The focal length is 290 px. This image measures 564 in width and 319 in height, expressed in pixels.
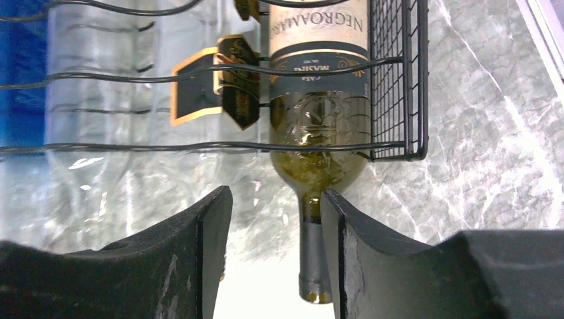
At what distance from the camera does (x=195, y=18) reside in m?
0.194

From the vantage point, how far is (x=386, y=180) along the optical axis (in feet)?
0.846

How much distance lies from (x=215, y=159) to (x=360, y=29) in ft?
0.550

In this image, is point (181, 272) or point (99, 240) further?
point (99, 240)

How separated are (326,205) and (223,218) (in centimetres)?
4.7

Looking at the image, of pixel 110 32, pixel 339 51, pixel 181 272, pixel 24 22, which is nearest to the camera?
pixel 181 272

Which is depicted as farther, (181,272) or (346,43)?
(346,43)

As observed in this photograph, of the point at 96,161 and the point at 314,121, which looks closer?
the point at 314,121

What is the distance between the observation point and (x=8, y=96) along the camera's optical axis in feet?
0.752

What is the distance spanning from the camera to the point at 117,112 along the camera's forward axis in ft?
0.928

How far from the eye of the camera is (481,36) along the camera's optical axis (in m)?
0.252

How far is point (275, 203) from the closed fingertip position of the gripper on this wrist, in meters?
0.121

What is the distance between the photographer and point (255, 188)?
270mm

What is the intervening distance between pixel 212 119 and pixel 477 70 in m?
0.231

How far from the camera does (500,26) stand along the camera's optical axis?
0.250m

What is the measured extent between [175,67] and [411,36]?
0.149 m

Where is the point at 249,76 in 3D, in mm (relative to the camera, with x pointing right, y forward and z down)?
(-27, 208, -59)

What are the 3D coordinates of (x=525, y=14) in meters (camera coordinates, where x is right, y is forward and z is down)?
(0.207, 0.249, -0.125)

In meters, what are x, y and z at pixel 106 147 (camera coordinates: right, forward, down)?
(-0.177, 0.280, -0.010)

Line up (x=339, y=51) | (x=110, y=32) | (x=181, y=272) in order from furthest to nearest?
(x=110, y=32) → (x=339, y=51) → (x=181, y=272)

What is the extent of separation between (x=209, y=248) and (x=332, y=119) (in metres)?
0.115

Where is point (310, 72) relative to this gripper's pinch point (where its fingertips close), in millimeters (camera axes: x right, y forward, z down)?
(21, 32, -73)

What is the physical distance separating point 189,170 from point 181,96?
10.1cm

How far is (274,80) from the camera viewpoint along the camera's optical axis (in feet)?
0.662

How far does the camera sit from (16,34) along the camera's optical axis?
23.6 centimetres

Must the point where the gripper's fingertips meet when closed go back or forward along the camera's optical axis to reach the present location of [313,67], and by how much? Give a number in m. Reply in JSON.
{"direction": "forward", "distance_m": 0.034}

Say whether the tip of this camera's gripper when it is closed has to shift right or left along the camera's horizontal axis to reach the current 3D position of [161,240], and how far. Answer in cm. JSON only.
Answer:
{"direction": "left", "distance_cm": 2.8}
